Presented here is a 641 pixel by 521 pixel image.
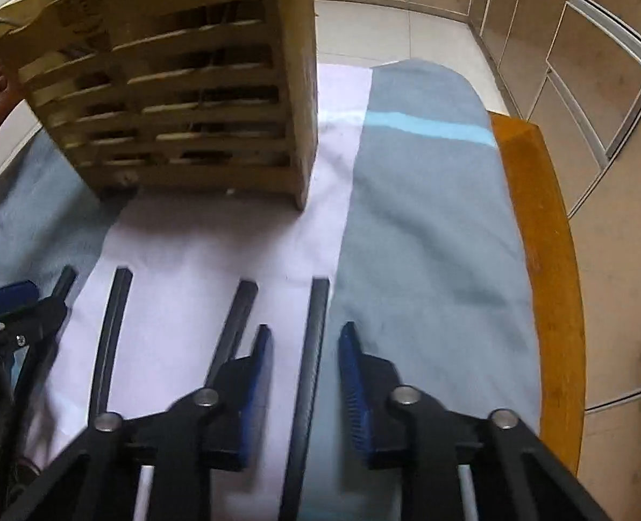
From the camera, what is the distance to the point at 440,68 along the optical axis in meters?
0.217

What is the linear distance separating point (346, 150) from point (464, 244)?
82mm

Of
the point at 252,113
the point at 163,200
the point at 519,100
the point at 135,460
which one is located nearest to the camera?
the point at 135,460

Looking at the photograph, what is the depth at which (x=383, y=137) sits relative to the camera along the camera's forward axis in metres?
0.178

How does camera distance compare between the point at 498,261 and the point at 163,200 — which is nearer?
the point at 498,261

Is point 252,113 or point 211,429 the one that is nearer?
point 211,429

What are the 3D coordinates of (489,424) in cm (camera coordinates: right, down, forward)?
(4.2, 4.1, 6.8)

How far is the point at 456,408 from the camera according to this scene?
106 millimetres

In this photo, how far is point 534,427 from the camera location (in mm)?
99

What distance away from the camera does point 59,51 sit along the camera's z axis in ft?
0.264

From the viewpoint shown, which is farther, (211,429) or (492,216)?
(492,216)

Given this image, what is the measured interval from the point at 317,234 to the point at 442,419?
10.1 cm

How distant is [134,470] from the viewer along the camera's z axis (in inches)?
2.43

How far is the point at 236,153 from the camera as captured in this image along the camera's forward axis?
0.140 m

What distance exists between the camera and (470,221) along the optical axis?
145 mm

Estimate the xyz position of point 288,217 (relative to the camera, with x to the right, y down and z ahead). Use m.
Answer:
(-0.015, -0.021, 0.158)

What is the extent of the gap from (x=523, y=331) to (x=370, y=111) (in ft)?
0.505

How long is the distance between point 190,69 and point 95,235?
4.66 inches

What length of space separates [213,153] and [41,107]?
0.325 ft

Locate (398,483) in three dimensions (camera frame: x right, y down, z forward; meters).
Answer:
(0.028, 0.078, 0.095)

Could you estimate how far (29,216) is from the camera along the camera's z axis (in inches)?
6.68

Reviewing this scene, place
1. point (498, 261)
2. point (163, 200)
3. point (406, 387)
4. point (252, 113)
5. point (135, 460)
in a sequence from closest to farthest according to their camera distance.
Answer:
1. point (135, 460)
2. point (406, 387)
3. point (252, 113)
4. point (498, 261)
5. point (163, 200)
